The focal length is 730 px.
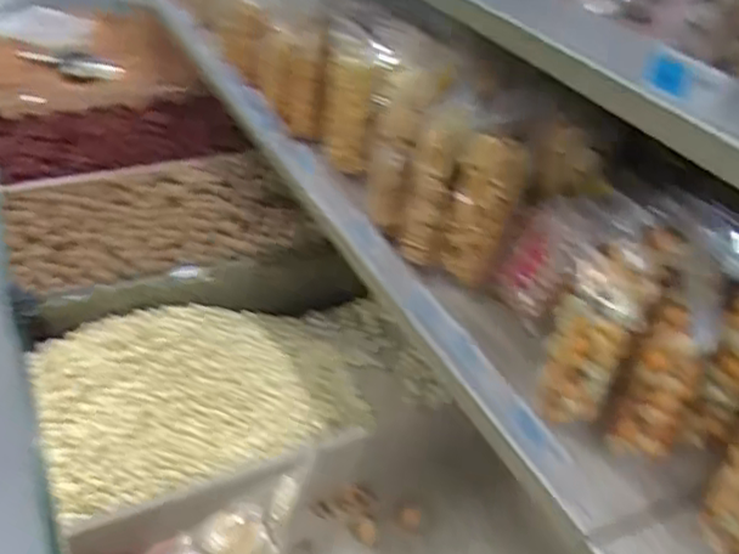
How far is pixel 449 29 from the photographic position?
3.072 ft

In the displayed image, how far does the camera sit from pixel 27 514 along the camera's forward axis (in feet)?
7.452

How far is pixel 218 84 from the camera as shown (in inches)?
52.76

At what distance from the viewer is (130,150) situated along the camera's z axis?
141.2 centimetres

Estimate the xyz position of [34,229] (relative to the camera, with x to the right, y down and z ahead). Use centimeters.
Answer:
(-56.2, -8.1, 122.8)

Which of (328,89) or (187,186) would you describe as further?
(187,186)

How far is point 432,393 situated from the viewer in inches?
45.05

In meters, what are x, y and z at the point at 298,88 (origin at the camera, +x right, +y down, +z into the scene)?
(-0.108, -0.286, 1.110)

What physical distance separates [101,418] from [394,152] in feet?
1.688

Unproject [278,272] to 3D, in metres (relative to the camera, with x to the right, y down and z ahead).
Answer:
(-0.154, -0.007, 1.246)

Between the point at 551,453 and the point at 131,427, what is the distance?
0.563 meters

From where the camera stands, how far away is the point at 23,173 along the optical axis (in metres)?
1.404

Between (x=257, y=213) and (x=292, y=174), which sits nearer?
(x=292, y=174)

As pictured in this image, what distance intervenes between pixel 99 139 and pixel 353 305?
0.638m

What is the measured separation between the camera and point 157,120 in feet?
5.466

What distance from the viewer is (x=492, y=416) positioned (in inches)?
28.33

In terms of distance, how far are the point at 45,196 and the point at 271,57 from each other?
486 millimetres

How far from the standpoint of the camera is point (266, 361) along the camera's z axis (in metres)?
1.083

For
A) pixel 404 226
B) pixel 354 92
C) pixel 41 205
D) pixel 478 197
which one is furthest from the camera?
pixel 41 205

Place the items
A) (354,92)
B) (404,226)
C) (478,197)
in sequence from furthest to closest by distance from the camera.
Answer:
(354,92)
(404,226)
(478,197)

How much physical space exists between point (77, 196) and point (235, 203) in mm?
278

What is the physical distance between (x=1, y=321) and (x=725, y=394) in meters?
2.334
